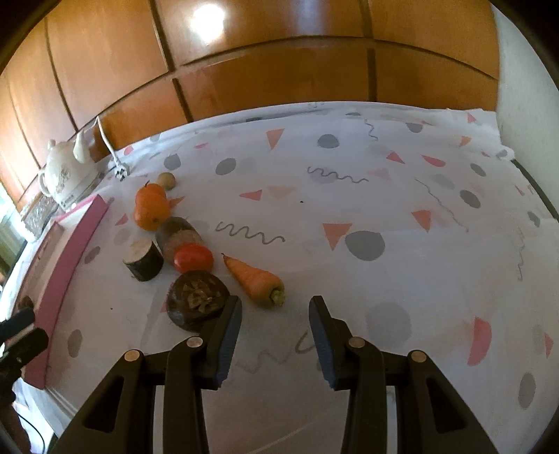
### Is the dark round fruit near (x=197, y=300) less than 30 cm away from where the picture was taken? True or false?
True

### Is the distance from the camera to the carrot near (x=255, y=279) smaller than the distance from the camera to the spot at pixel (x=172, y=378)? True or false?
False

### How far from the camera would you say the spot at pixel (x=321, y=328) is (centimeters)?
8.5 cm

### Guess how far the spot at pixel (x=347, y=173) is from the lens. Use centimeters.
21.7 cm

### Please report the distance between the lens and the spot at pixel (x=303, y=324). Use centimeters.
12.4 cm

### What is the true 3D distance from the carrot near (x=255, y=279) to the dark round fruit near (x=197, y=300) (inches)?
1.5 in

